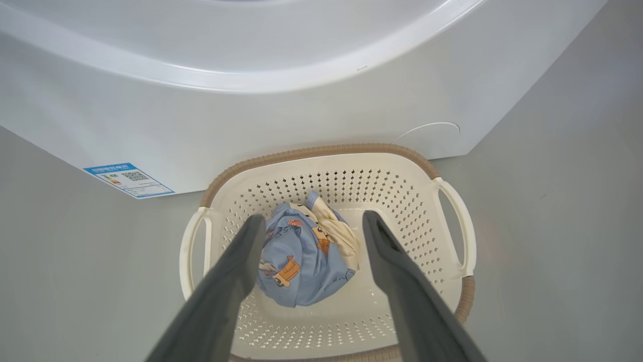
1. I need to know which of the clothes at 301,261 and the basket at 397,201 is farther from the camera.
The basket
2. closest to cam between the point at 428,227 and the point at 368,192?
The point at 428,227
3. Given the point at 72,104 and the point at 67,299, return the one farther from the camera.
The point at 67,299
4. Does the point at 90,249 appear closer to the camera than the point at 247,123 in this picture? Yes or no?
No
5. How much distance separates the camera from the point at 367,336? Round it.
Around 27 cm
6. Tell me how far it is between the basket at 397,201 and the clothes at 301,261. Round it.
Around 16 cm
